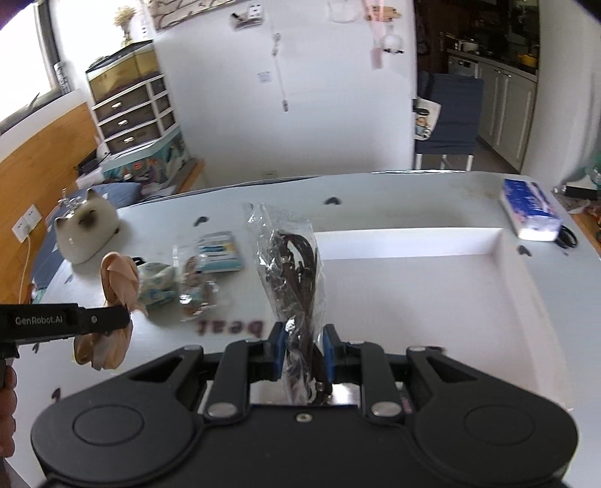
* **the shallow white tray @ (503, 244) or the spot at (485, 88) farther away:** The spot at (485, 88).
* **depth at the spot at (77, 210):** 45.5 cm.
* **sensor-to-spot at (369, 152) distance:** 130.2 cm.
